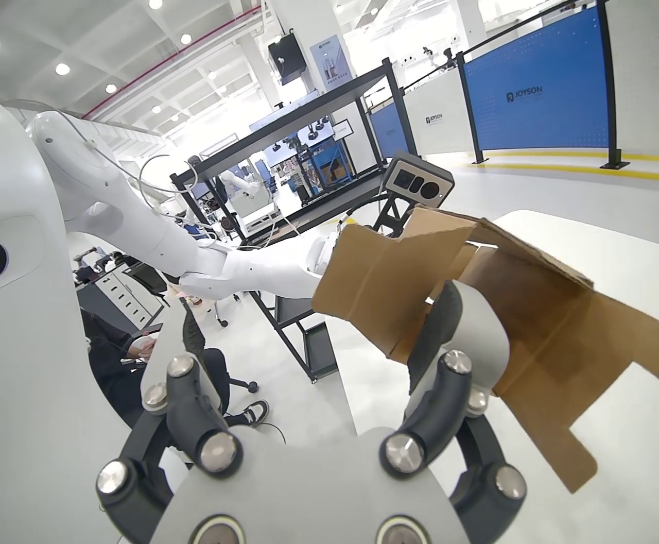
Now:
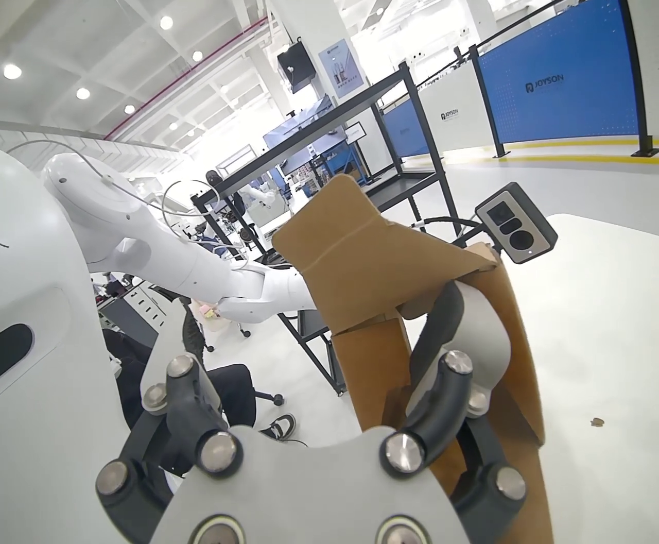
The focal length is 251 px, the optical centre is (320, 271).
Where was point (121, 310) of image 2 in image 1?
[92, 295]
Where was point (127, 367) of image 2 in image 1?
[97, 346]
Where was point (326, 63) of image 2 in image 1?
[317, 58]
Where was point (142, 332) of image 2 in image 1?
[114, 316]
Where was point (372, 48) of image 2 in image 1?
[364, 47]
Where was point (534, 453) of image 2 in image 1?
hidden
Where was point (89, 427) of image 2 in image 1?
[54, 361]
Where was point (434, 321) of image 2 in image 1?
on the gripper
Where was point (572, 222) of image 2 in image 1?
[532, 216]
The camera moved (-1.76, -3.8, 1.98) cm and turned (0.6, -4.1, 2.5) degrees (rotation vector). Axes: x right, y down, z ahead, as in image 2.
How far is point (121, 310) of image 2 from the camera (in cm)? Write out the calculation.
Match in image 1: (92, 295)
Lens distortion: small
Corrected for the turn = (92, 295) rotated by (-0.6, 4.1, -2.5) degrees = (124, 305)
Disparity in y = 305 − 310 = -5 px, too small to triangulate
Depth ≈ 195.5 cm
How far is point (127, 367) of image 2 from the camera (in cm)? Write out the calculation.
Match in image 1: (97, 346)
Lens distortion: small
Corrected for the turn = (97, 346) rotated by (-0.6, 4.1, -2.5) degrees = (130, 353)
Disparity in y = 353 − 367 = -14 px
Pixels from centre = 353 − 271 = 82 px
Depth = (focal length × move down − pixels from centre × move ahead) / disparity = (251 × (-3.8) − 82 × 1.98) / (-14) = (-953.8 − 162.36) / (-14) = -1116.16 / (-14) = 79.7 cm
